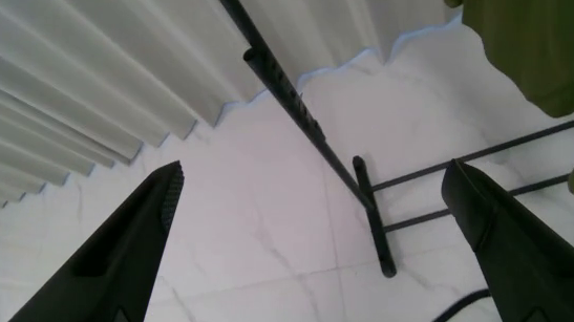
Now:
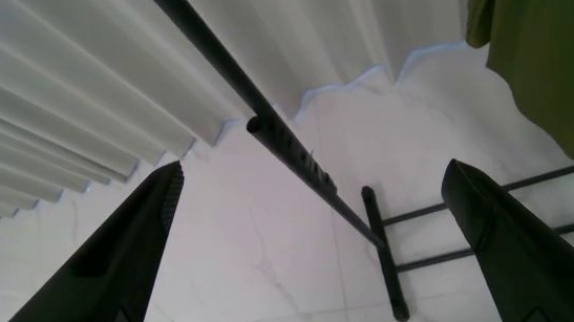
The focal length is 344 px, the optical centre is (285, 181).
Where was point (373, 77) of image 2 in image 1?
[364, 59]
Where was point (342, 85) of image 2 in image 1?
[335, 67]
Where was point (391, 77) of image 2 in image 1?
[382, 59]
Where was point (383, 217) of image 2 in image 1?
[372, 183]
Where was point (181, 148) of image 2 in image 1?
[183, 130]
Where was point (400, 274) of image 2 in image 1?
[388, 234]
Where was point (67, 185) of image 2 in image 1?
[73, 167]
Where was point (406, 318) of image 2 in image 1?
[393, 273]
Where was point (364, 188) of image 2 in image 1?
[355, 157]
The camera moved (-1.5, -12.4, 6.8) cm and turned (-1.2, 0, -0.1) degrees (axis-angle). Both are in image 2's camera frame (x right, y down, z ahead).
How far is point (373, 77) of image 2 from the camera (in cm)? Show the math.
Same point in image 1: (364, 59)
Lens distortion: small
Without the rotation = (364, 59) rotated by (1.2, 0, 0.1) degrees = (365, 51)
Disparity in y = 51 - 77 = -26 px
Pixels from centre = 51 - 181 = -130 px
Depth = (focal length * move down - pixels from centre * move ahead) / disparity = (344 * (-12.4) - (-130) * 6.8) / (-26) = (-4265.6 - (-884)) / (-26) = -3381.6 / (-26) = 130.1 cm
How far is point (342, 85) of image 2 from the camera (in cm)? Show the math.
Same point in image 1: (335, 67)
Lens distortion: small
Without the rotation = (335, 67) rotated by (1.2, 0, 0.1) degrees = (336, 59)
Disparity in y = 59 - 85 = -26 px
Pixels from centre = 59 - 181 = -122 px
Depth = (focal length * move down - pixels from centre * move ahead) / disparity = (344 * (-12.4) - (-122) * 6.8) / (-26) = (-4265.6 - (-829.6)) / (-26) = -3436 / (-26) = 132.2 cm
